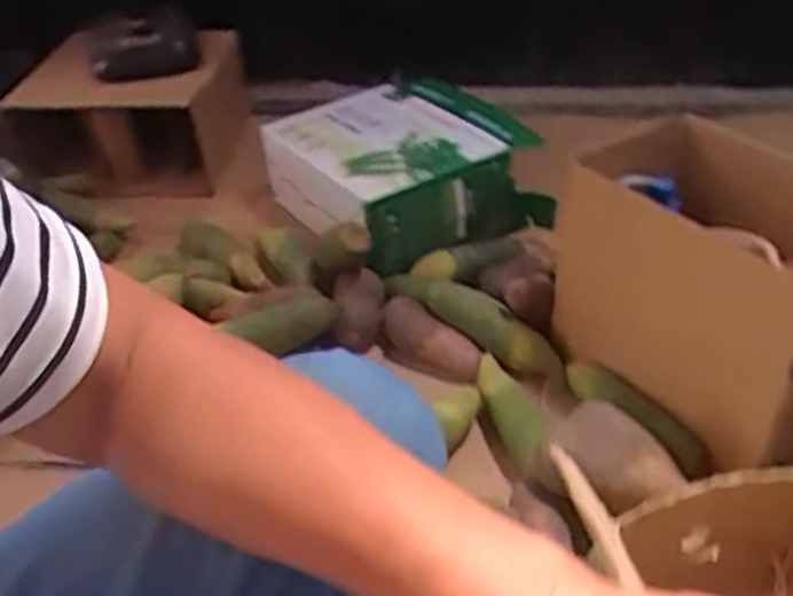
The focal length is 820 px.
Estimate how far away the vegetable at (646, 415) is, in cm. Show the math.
Endpoints: (566, 365), (710, 469)
Real size: about 21.0 cm
Size in pixels = sqrt((710 - 566)^2 + (469 - 365)^2) = 178 px
Depth = focal length * real size / size in pixels = 820 * 21.0 / 178 = 96.7 cm
